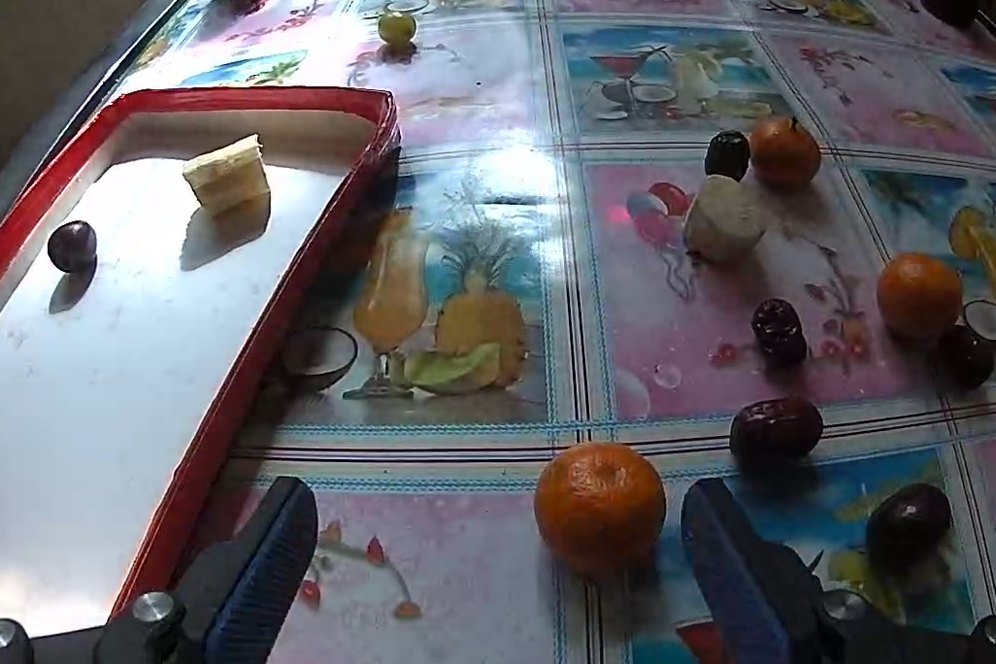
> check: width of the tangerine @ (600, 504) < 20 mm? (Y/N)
N
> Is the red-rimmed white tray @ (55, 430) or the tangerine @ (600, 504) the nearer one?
tangerine
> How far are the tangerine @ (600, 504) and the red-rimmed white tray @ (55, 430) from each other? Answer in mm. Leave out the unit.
214
